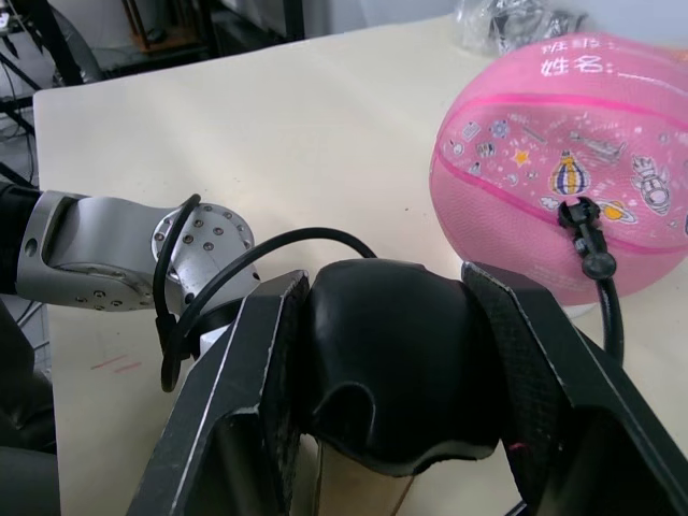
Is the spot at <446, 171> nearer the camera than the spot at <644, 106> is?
no

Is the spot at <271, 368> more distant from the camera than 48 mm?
yes

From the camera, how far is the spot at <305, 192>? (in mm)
423 mm or so.

